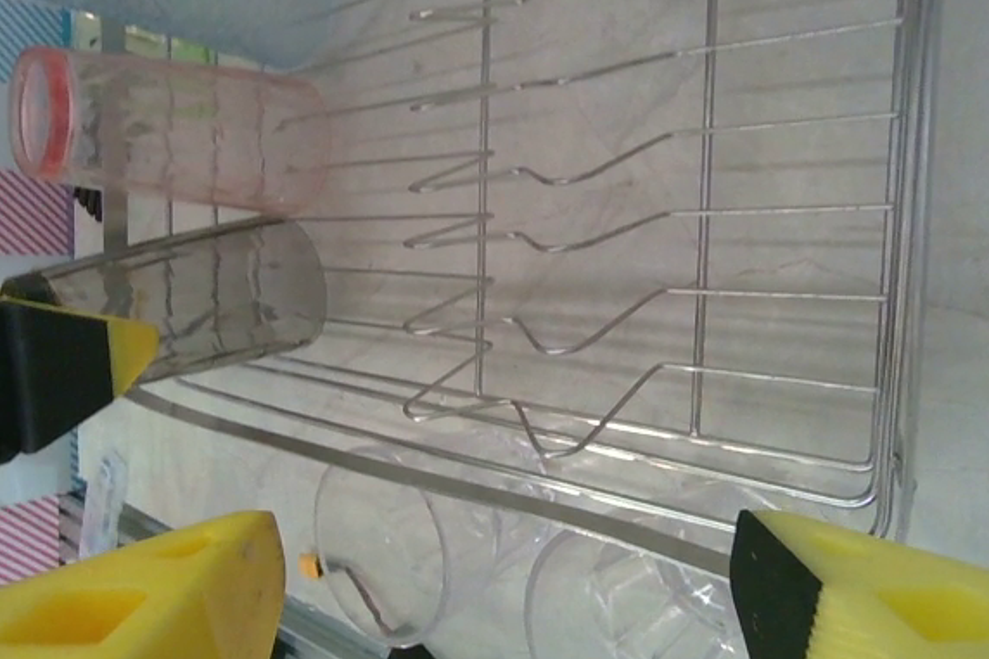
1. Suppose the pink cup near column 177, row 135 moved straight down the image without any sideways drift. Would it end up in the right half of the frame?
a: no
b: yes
a
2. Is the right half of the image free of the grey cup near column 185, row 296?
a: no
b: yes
b
